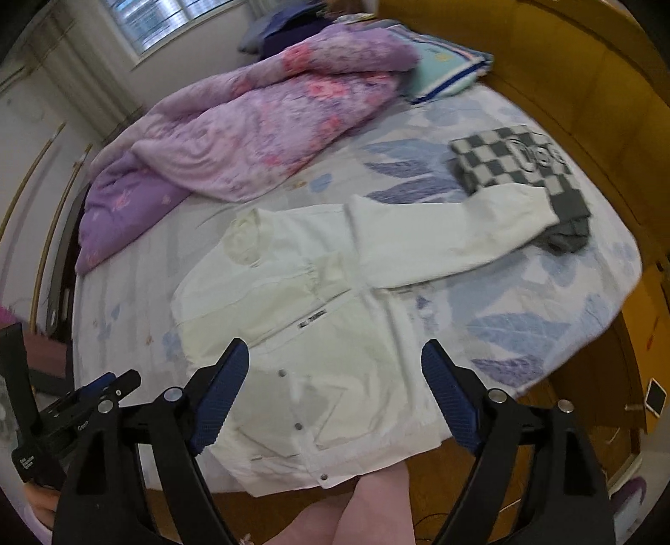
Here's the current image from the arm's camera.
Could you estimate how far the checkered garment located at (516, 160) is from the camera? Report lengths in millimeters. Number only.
487

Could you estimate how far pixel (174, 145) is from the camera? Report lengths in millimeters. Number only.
727

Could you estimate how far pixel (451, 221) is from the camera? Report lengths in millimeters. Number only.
558

